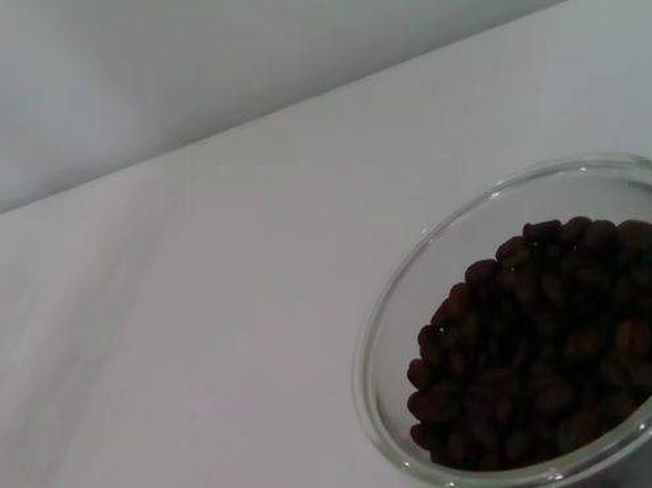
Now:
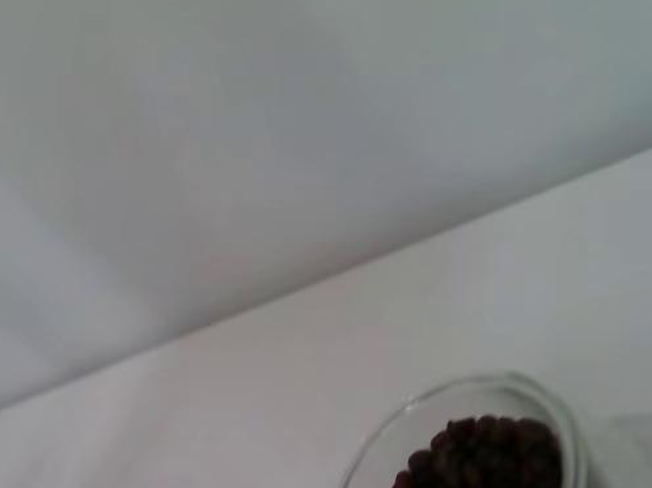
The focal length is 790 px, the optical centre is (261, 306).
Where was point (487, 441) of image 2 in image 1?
[578, 248]
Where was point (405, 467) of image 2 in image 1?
[461, 280]
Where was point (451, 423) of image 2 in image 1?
[528, 227]
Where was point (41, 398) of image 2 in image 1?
[19, 213]
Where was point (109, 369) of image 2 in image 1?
[94, 184]
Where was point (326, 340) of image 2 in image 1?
[345, 154]
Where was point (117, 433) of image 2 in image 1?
[101, 251]
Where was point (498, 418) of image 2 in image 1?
[593, 220]
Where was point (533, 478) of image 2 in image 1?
[634, 295]
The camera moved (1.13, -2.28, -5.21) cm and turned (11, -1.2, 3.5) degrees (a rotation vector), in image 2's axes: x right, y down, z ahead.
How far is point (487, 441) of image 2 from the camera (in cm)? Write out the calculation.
Match in image 1: (578, 248)
Lens distortion: small
With the camera's turn undone = (578, 248) rotated by (-11, 1.2, -3.5) degrees = (599, 380)
Shift in x = 599 - 487 = 112 px
Pixels from centre = 599 - 261 = 338 px
Depth = (focal length * move right - pixels from centre * move ahead) / shift = (790 * 1.13 - 338 * (-5.21)) / 112 = (892.7 - (-1760.98)) / 112 = 2653.68 / 112 = 23.7 cm
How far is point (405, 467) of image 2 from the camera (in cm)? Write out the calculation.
Match in image 1: (461, 280)
Lens distortion: small
With the camera's turn undone = (461, 280) rotated by (-11, 1.2, -3.5) degrees = (484, 420)
Shift in x = 484 - 405 = 79 px
Pixels from centre = 484 - 261 = 223 px
Depth = (focal length * move right - pixels from centre * move ahead) / shift = (790 * 1.13 - 223 * (-5.21)) / 79 = (892.7 - (-1161.83)) / 79 = 2054.53 / 79 = 26.0 cm
